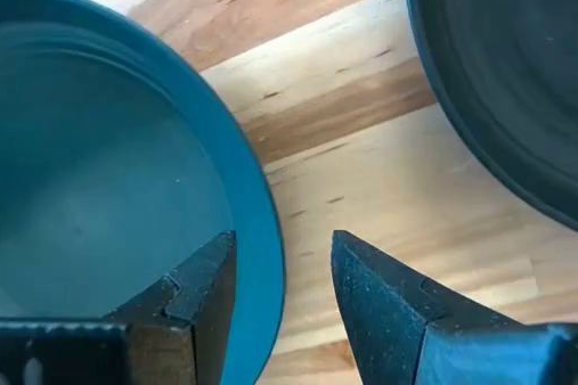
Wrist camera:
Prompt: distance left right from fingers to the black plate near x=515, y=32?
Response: right by 7.3cm

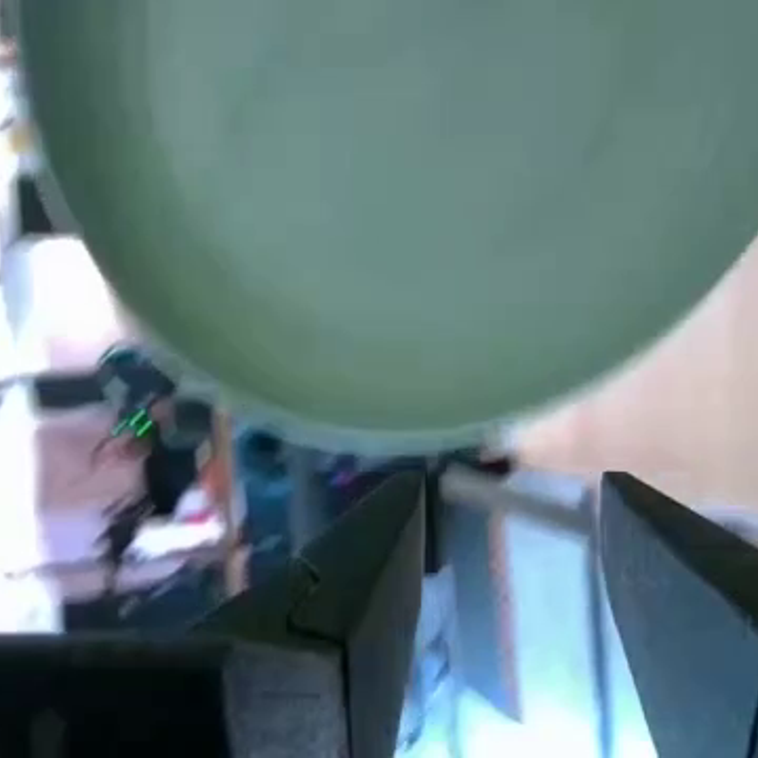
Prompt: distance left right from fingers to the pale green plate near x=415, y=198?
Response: left by 2.2cm

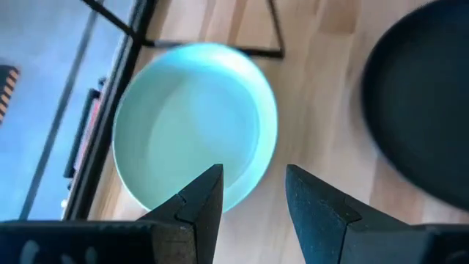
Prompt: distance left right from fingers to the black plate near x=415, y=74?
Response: right by 16.5cm

